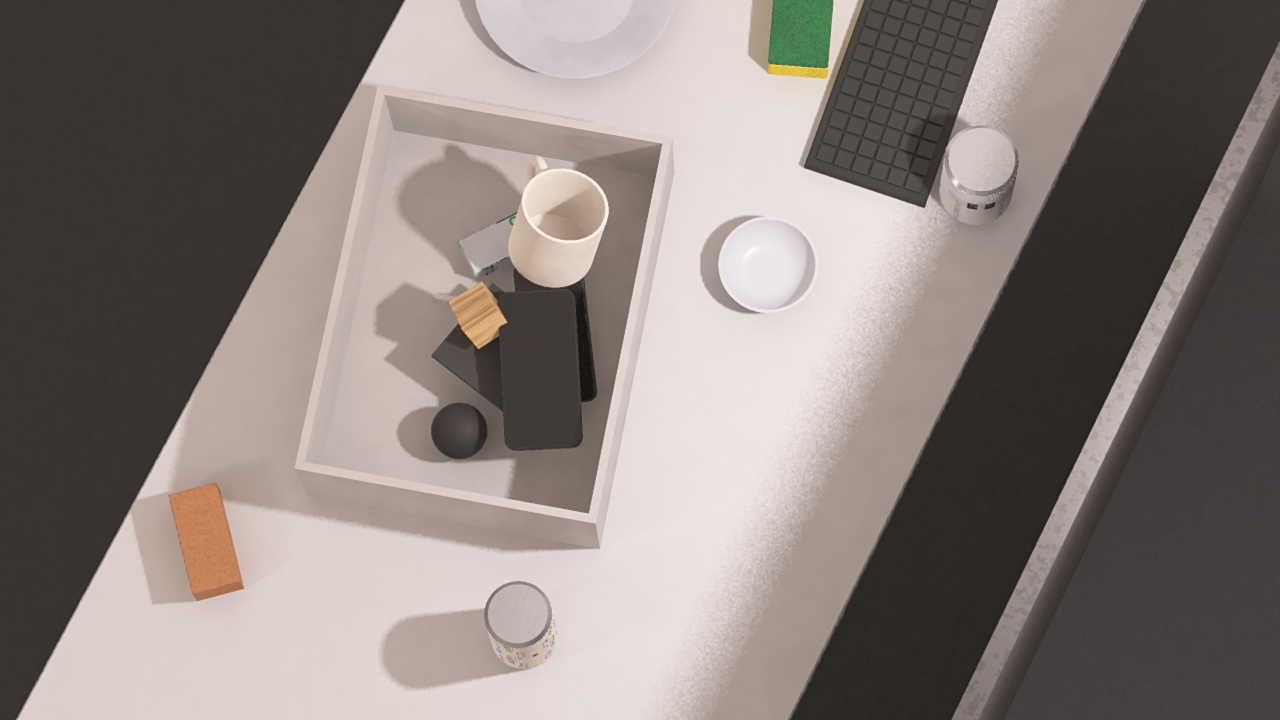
[INFO] gripper opening for the ball (feet): 0.2
[INFO] the mug grasp width (feet): 0.3
